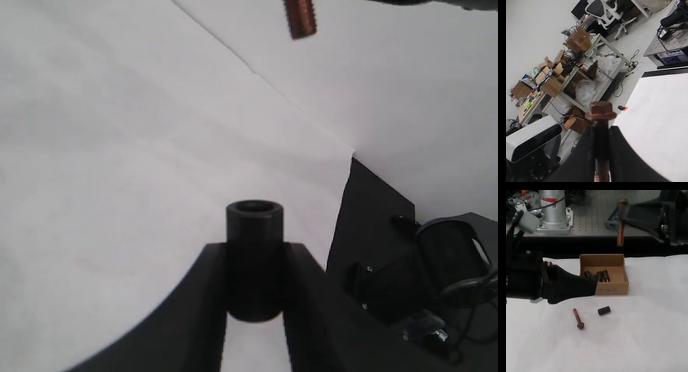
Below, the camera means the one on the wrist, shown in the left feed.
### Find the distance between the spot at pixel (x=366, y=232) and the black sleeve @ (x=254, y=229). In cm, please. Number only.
59

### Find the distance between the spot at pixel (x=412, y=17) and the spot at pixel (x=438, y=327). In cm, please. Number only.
47

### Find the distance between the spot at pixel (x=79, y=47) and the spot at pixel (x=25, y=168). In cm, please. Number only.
24

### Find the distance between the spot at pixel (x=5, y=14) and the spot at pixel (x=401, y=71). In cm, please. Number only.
63

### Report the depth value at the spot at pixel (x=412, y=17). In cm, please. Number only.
64

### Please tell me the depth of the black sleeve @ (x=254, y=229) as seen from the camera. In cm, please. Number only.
11

